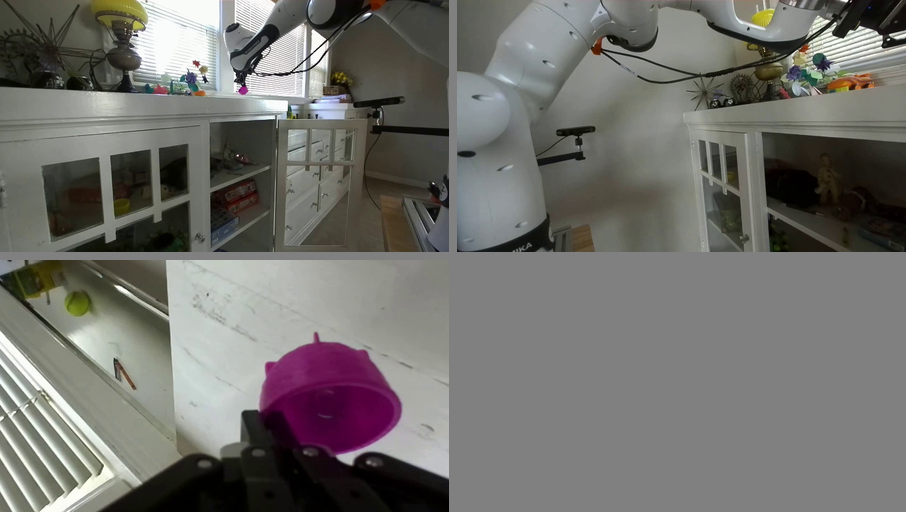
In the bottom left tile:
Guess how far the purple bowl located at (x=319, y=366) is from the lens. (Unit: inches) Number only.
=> 6.1
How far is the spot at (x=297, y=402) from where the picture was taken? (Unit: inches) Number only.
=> 7.7
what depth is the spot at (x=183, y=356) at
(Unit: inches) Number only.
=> 14.6
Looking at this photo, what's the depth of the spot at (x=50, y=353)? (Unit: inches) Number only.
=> 23.8
